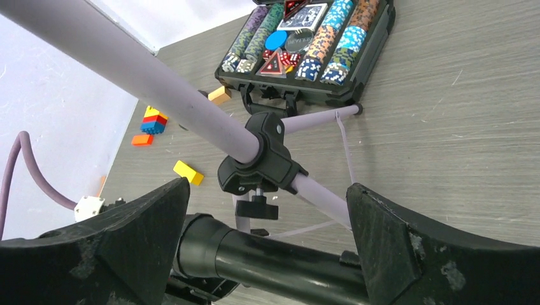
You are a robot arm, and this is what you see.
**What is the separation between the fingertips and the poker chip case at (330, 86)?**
Around 33.4 cm, I'd say.

